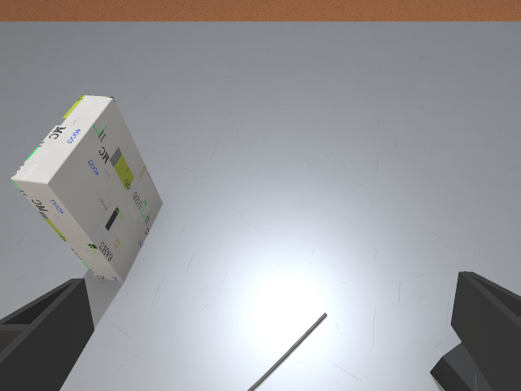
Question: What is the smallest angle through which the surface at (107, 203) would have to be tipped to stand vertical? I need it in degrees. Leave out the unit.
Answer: 0

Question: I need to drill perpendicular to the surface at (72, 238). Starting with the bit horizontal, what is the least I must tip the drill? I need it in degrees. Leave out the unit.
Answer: 0

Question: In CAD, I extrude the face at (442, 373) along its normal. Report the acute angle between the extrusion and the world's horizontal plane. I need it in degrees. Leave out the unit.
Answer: 0

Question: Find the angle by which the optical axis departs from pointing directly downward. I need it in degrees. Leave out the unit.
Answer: 41

